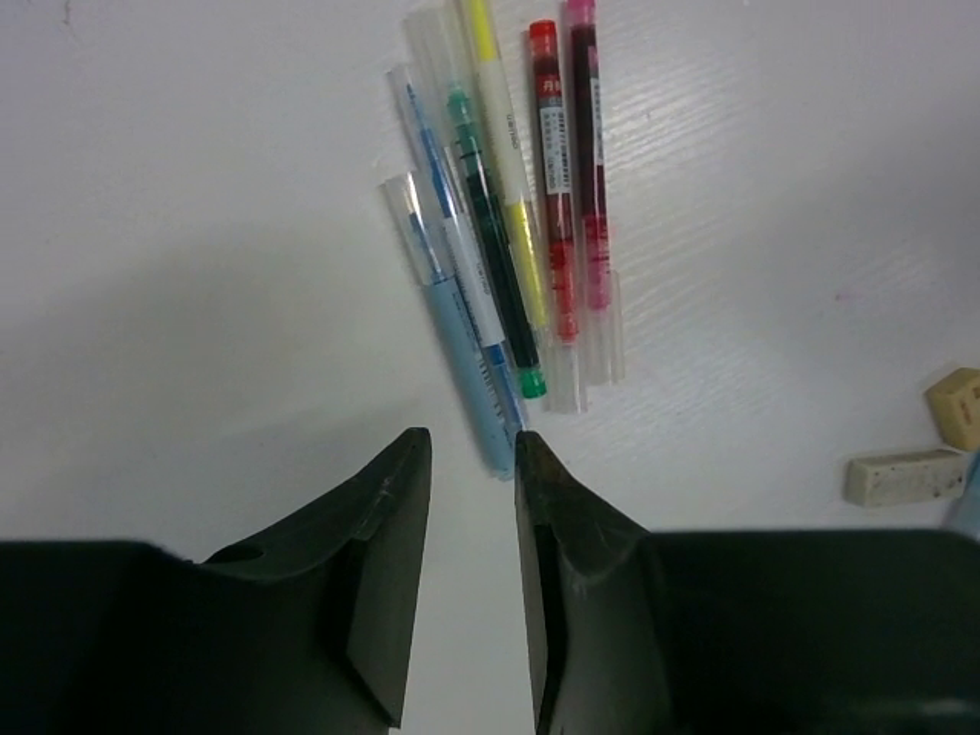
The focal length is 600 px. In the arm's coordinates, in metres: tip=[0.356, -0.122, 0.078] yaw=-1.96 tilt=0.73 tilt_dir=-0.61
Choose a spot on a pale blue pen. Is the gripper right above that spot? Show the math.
Pale blue pen: pixel (460, 337)
Where the gripper would land: (438, 382)
Offset right in the picture ≈ 0.007 m
Offset up in the picture ≈ 0.018 m
Picture right, in the arm's axes = (cos(yaw), sin(yaw)) = (cos(-1.96), sin(-1.96)) = (-0.379, -0.925)
Picture up, in the arm's axes = (-sin(yaw), cos(yaw)) = (0.925, -0.379)
Move = offset right × picture right + offset up × picture up = 0.007 × (-0.379, -0.925) + 0.018 × (0.925, -0.379) = (0.014, -0.013) m
Target = tip + move = (0.356, -0.122) + (0.014, -0.013) = (0.370, -0.135) m
Distance to move = √(0.014² + (-0.013)²) = 0.019 m
Lined up (within 0.02 m)? 0.019 < 0.02, so yes
